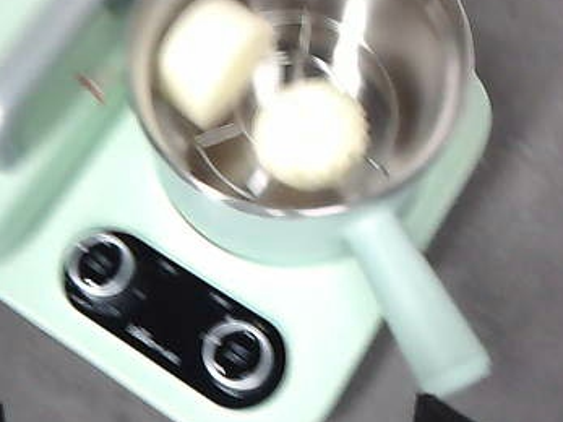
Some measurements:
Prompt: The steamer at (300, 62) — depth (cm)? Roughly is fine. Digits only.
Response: 39

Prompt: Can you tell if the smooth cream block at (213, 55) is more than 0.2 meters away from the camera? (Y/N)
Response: Y.

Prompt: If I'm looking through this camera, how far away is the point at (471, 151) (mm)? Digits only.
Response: 421

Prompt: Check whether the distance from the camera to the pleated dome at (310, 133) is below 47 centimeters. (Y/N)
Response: Y.

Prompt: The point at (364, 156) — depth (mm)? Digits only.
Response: 355

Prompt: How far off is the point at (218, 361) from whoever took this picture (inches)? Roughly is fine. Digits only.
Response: 14

